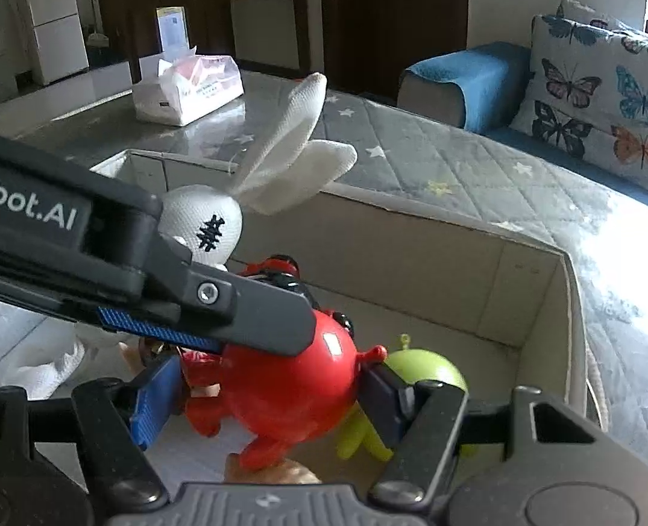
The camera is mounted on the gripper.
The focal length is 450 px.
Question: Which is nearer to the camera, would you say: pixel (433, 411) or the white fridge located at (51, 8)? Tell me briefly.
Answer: That's pixel (433, 411).

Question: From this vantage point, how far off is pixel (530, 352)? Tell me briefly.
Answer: It's about 21.3 cm away.

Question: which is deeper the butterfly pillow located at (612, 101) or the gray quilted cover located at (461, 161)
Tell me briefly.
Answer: The butterfly pillow.

